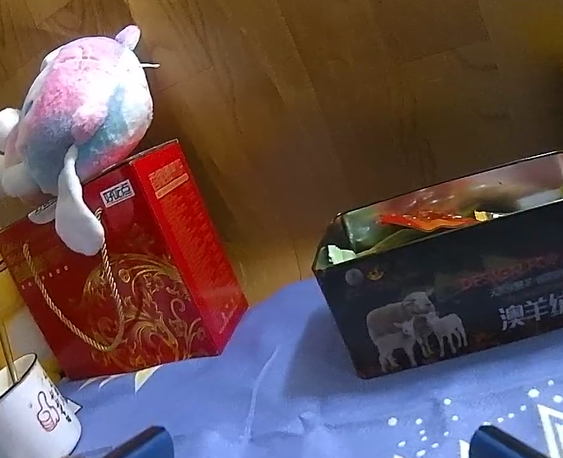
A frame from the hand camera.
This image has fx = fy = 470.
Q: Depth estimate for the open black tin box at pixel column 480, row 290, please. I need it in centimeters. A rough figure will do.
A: 26 cm
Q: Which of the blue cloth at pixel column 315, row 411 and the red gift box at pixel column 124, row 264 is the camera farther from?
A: the red gift box
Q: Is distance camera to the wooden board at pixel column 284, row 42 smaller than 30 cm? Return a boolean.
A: false
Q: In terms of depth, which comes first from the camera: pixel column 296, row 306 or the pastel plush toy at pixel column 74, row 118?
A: the pastel plush toy at pixel column 74, row 118
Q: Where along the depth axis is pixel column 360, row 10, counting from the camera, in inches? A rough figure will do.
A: 16 in
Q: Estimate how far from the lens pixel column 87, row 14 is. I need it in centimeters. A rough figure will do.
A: 46 cm
